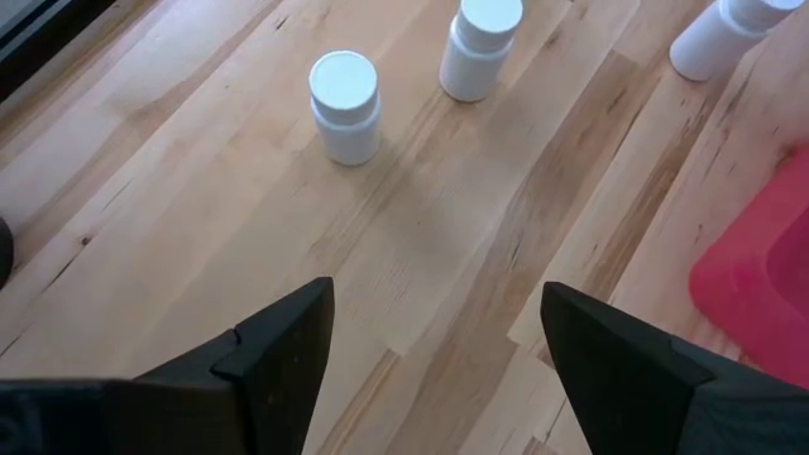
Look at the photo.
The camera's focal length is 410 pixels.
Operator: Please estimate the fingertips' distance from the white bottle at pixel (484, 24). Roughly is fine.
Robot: Distance is 18 centimetres.
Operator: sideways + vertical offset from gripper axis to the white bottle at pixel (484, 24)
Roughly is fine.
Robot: It's 3 centimetres right and 9 centimetres up.
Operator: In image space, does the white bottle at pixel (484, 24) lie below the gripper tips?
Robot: No.
